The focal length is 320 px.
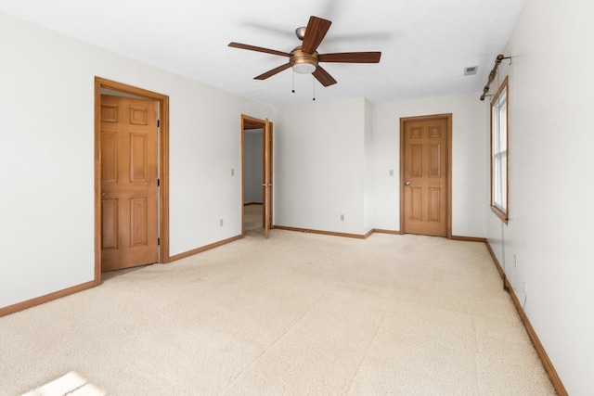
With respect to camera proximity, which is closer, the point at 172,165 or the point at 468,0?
the point at 468,0

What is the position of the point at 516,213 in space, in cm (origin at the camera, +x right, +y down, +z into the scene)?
(181, 13, 263)

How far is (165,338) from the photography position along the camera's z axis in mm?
2148

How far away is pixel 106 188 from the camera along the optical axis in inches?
141

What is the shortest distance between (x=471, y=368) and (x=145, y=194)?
143 inches

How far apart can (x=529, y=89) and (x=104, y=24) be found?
11.1ft

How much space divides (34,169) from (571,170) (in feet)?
12.1

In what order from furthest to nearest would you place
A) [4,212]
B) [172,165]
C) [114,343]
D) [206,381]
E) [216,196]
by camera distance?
[216,196]
[172,165]
[4,212]
[114,343]
[206,381]

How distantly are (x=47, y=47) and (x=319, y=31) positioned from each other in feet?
7.76

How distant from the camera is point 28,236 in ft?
8.73

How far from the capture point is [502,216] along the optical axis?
10.3 ft

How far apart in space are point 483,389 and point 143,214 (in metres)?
3.68

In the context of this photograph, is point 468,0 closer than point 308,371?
No

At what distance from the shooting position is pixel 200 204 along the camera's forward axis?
4441 millimetres

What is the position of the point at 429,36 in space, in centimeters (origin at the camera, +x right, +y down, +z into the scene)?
(122, -149, 295)

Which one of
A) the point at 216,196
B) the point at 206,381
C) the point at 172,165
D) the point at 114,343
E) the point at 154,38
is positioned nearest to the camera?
the point at 206,381

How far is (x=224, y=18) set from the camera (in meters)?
2.62

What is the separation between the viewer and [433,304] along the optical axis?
2.69 m

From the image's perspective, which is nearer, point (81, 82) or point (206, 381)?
point (206, 381)

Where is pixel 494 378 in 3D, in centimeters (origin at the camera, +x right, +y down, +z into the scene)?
(106, 97, 171)

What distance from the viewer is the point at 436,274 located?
3.50 meters

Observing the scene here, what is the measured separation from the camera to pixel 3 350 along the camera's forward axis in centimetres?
201

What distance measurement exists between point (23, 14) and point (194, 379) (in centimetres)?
302
